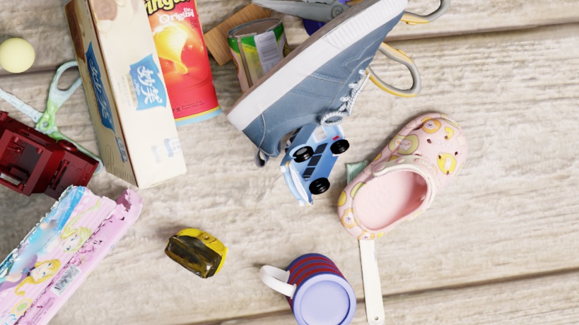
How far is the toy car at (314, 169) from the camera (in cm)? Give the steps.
Opposite edges: (338, 124), (298, 203)
Physical size across the view ≈ 10.3 cm
Size in the image = √((338 − 298)² + (203 − 124)²) = 89 px
Focal length ≈ 650 px
Depth = focal length × physical size ÷ size in the image = 650 × 10.3 ÷ 89 = 75.2 cm
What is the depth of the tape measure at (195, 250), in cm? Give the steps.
Opposite edges: (169, 238), (220, 269)
Physical size across the view ≈ 7.1 cm
Size in the image = √((220 − 169)² + (269 − 238)²) = 60 px
Depth = focal length × physical size ÷ size in the image = 650 × 7.1 ÷ 60 = 76.9 cm
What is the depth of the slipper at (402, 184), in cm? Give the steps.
Opposite edges: (457, 122), (351, 234)
Physical size across the view ≈ 18.7 cm
Size in the image = √((457 − 351)² + (234 − 122)²) = 154 px
Depth = focal length × physical size ÷ size in the image = 650 × 18.7 ÷ 154 = 78.9 cm
